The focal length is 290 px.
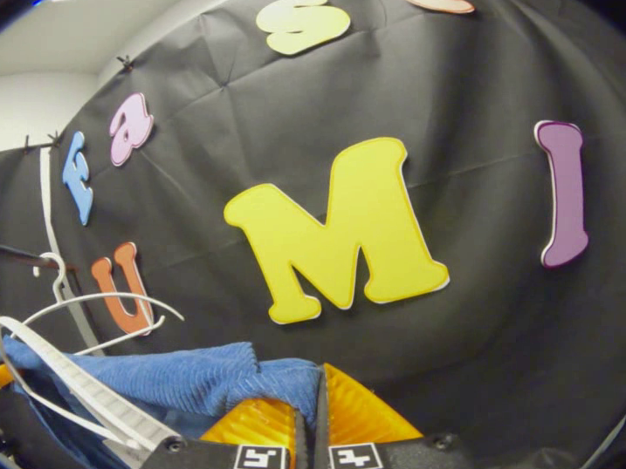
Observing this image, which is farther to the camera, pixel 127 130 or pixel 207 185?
pixel 127 130

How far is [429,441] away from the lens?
2.19 inches

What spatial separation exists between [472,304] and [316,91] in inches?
21.52

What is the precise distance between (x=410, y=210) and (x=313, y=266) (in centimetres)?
20.4

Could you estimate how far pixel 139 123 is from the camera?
63.5 cm

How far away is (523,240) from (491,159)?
0.553 ft

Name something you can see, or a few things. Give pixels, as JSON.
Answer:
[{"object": "white hanger", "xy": [113, 295]}]

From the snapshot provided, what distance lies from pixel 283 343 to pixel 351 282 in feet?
0.721

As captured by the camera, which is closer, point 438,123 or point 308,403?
point 308,403

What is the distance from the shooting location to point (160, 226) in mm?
625

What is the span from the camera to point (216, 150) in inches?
22.30

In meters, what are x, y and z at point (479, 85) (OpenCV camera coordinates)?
(0.315, -0.332, 0.390)

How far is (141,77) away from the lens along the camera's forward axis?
63.5 centimetres

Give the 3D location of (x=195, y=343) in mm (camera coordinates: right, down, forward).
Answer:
(-306, 313, 624)

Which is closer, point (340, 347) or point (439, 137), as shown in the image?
point (439, 137)

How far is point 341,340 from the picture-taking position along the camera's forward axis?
1.647 feet

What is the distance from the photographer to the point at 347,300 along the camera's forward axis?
48.7cm

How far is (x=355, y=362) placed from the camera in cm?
49.7
